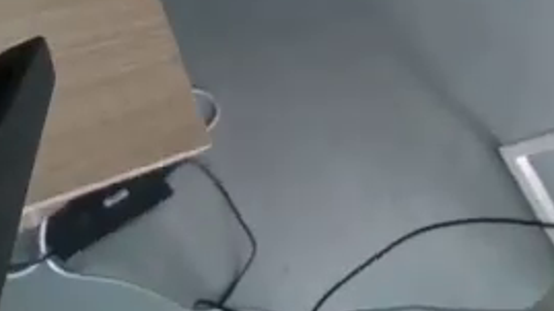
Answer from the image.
Prompt: depth from camera for the floor at pixel (429, 279)
A rough figure will do.
Response: 1.4 m.

Prompt: I'd like to know the distance between the floor at pixel (429, 279) and the spot at (268, 223). A rough figure will do.
Response: 0.4 m.

Prompt: Where along the depth axis is the spot at (464, 178), counting from the camera? A rough figure will do.
Response: 1.5 m.

Prompt: How far into the scene is the spot at (365, 242), counting from the camera? A rough figure will do.
Response: 1.3 m.

Prompt: The spot at (147, 11) is how far from the camera? A rough figure will do.
Response: 0.4 m.

Prompt: Estimate the camera's range to the spot at (266, 114). A rough figure will do.
Response: 1.3 m.

Prompt: What's the z-distance of the spot at (223, 42) from the camera? A rough figure will do.
Response: 1.2 m.

